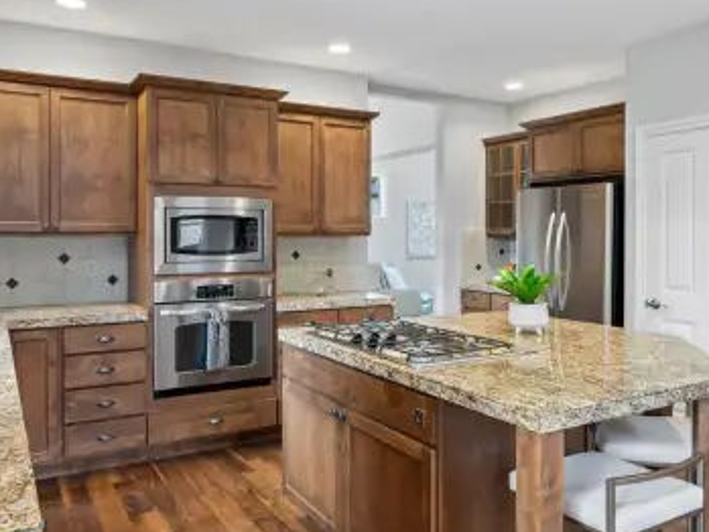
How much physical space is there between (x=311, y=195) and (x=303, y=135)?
0.44 metres

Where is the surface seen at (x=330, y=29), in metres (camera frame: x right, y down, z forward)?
(-0.15, -1.49, 4.10)

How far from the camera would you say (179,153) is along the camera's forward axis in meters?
3.97

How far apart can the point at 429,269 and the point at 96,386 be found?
212 inches

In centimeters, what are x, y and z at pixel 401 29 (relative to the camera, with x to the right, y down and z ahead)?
(29, -150, 411)

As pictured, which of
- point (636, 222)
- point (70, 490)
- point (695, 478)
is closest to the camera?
point (695, 478)

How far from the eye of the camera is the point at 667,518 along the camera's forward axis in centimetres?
189

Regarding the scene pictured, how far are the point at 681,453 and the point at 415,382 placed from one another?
93 cm

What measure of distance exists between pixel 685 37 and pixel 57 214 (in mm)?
3994

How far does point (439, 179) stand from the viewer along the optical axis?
20.9 feet

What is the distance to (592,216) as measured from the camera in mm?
4598

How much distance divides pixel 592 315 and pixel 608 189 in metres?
0.88

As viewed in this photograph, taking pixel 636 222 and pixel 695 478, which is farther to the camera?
pixel 636 222

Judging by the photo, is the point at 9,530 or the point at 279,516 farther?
the point at 279,516

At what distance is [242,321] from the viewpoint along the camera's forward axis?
414 cm

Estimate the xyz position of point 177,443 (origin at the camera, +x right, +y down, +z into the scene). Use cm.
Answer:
(-109, 109, 405)

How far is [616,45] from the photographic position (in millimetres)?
4431

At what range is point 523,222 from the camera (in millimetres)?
5185

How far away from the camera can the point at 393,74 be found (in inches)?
207

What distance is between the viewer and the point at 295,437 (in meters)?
3.03

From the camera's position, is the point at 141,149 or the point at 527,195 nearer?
the point at 141,149

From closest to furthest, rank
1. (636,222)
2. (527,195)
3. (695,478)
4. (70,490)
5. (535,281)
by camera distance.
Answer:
(695,478) < (535,281) < (70,490) < (636,222) < (527,195)

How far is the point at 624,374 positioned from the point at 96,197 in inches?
127
